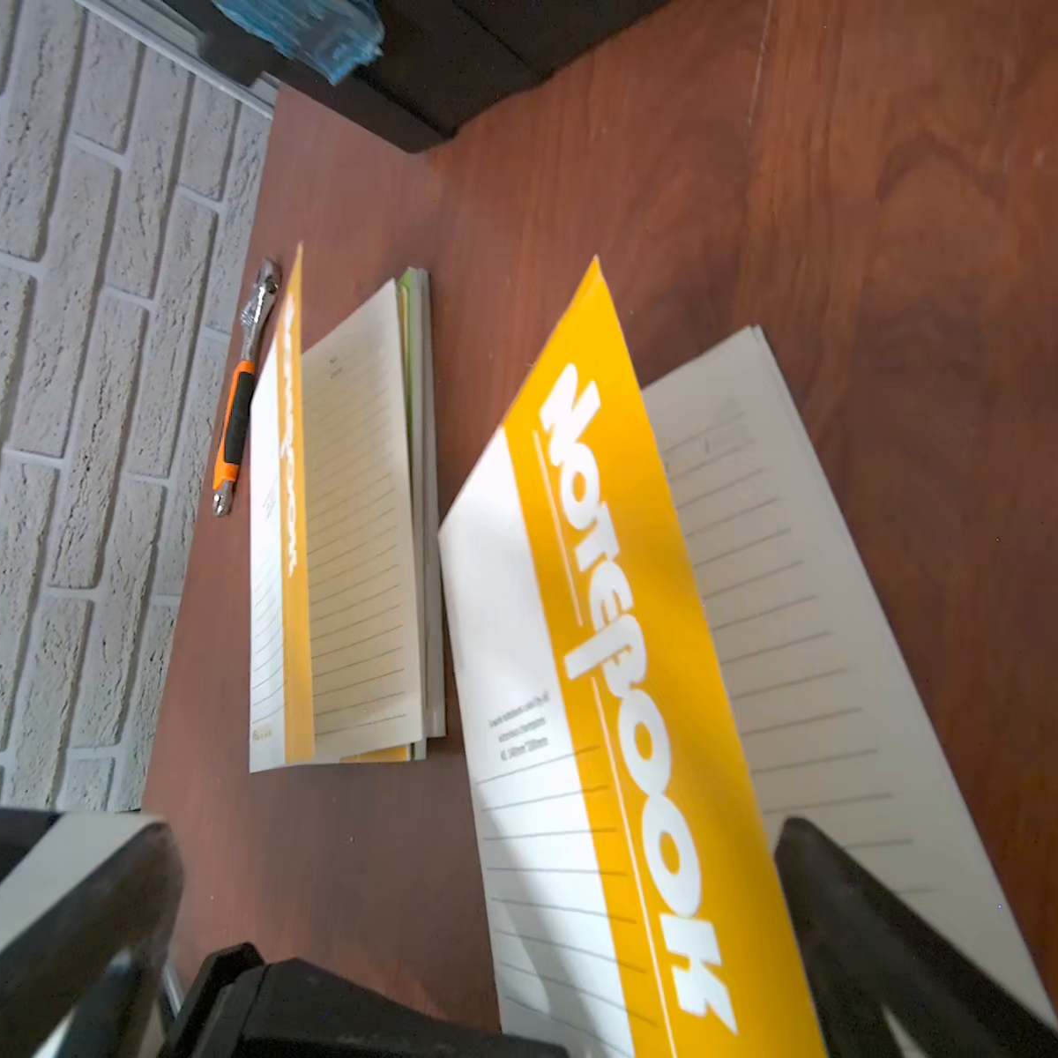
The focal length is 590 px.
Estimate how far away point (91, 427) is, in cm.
56.8
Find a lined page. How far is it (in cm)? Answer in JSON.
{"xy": [364, 619], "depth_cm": 26.2}
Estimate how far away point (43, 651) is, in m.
0.557
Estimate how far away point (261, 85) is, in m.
0.639
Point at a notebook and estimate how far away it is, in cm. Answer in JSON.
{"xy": [346, 677], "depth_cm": 26.3}
